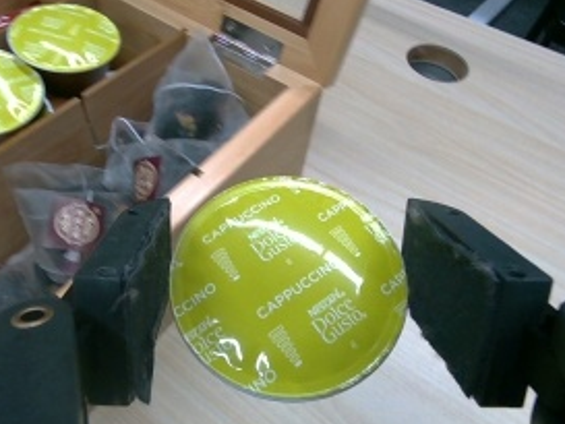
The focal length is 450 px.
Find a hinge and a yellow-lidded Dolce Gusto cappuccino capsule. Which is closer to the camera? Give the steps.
Hinge: pixel (247, 46), depth ≈ 23.2 cm
Yellow-lidded Dolce Gusto cappuccino capsule: pixel (288, 278), depth ≈ 8.8 cm
Depths: 8.8 < 23.2
Closer: yellow-lidded Dolce Gusto cappuccino capsule
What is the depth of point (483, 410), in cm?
20.3
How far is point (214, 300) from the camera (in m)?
0.09
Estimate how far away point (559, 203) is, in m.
0.28
